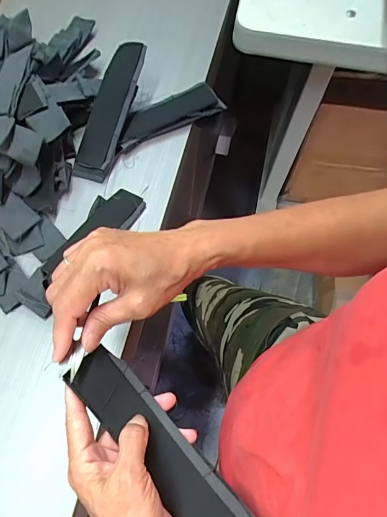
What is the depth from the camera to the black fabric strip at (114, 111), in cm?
49.7
